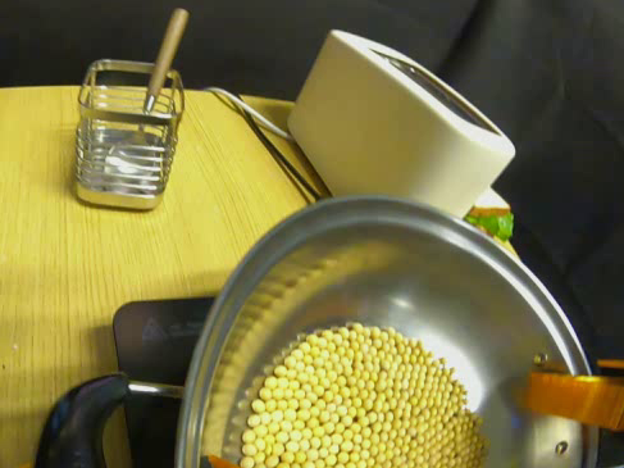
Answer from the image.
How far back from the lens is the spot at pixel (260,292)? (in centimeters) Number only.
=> 17.3
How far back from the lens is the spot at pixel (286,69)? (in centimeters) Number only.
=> 61.0
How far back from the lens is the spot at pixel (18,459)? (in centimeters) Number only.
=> 14.3
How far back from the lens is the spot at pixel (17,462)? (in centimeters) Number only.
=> 14.1
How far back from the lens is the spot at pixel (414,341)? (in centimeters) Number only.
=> 26.3
